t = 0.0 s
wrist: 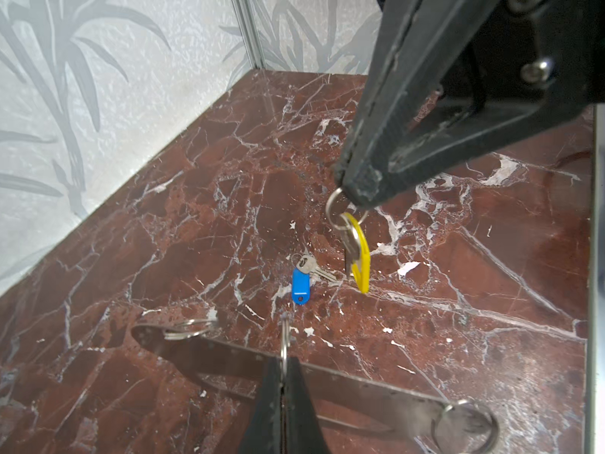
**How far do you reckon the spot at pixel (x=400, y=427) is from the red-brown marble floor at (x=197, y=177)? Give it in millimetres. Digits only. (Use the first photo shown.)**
454

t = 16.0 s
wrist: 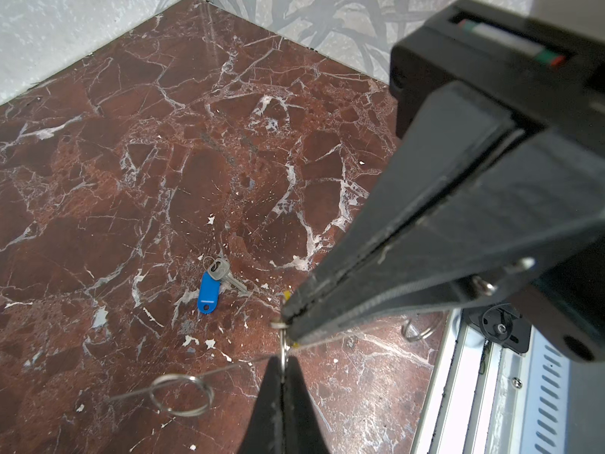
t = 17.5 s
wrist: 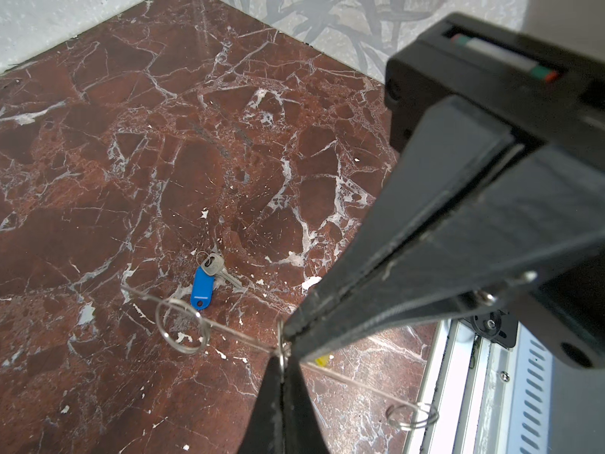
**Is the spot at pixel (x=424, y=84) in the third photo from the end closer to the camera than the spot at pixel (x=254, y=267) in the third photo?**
Yep

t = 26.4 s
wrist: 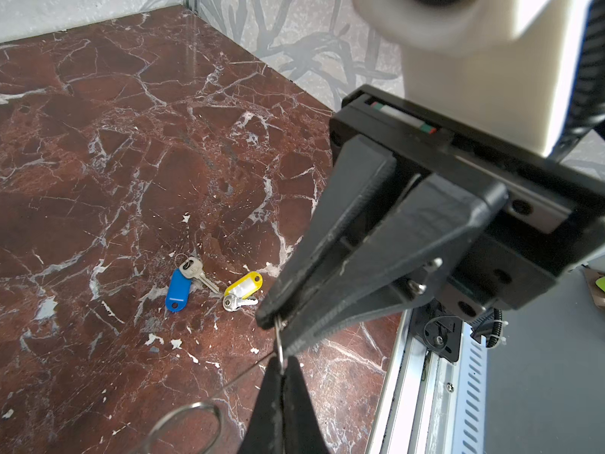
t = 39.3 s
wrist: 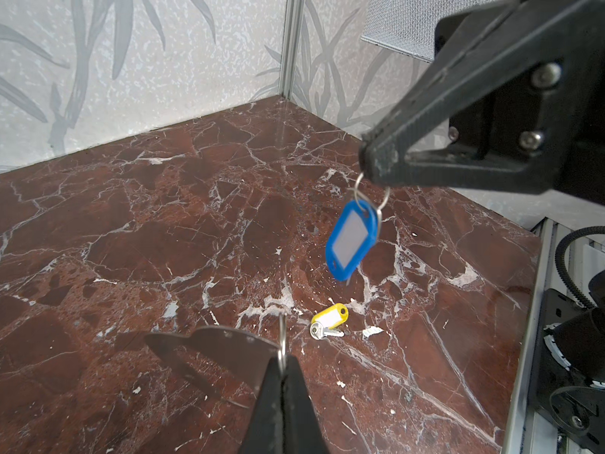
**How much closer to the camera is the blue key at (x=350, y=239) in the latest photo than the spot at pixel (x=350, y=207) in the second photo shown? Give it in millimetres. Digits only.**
243

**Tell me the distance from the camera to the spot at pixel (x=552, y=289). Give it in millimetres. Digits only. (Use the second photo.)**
86

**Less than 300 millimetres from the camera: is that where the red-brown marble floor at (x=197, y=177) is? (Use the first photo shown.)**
Nope

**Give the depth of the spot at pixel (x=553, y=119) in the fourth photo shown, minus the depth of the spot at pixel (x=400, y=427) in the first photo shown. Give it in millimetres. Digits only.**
-150

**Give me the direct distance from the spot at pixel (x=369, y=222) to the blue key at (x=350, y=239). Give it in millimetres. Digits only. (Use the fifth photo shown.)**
16

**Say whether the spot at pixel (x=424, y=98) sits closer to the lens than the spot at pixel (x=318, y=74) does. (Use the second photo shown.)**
Yep

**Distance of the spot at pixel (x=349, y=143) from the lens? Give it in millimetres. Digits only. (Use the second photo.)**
422

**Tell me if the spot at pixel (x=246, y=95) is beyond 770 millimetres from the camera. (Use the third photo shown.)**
Nope

